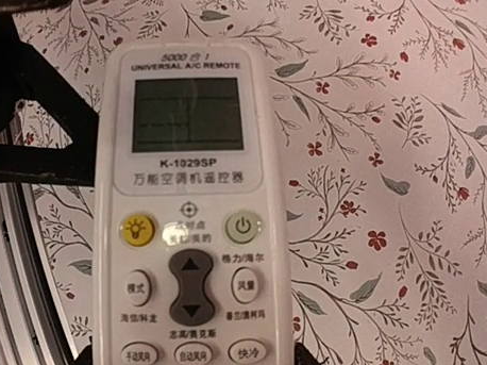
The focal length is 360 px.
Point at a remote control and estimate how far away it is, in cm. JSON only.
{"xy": [192, 337], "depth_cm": 7.6}
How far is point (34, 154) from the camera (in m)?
0.111
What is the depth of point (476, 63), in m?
0.281
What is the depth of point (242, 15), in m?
0.362
